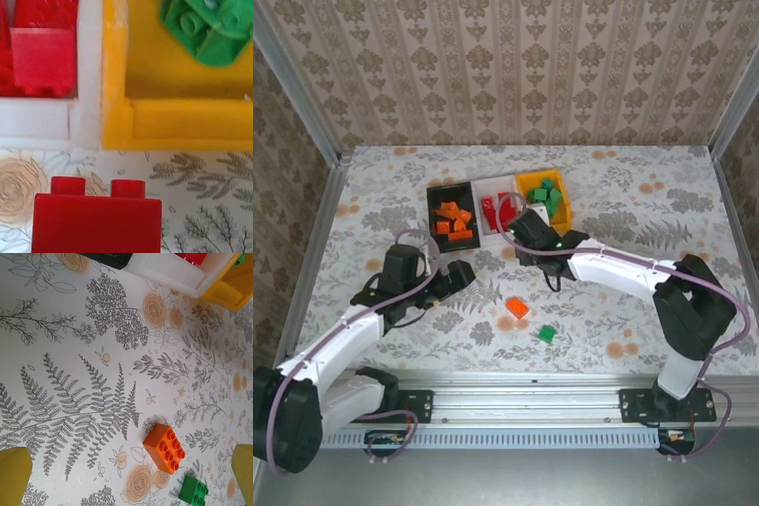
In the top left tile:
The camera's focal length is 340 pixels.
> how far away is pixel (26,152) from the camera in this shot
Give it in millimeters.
203 millimeters
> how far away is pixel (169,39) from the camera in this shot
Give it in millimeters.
232 millimeters
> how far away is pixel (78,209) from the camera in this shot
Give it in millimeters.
80 millimeters
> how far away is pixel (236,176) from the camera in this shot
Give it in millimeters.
208 millimeters
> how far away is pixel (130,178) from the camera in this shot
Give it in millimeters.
203 millimeters
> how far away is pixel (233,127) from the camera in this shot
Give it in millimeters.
176 millimeters
